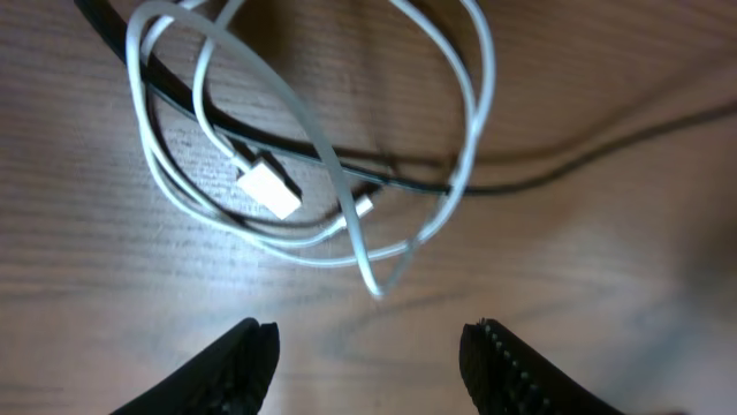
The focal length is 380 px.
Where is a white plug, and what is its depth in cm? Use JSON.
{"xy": [261, 183], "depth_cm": 14.9}
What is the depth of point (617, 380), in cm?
34.2
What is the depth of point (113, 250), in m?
0.154
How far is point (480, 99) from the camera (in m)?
0.153
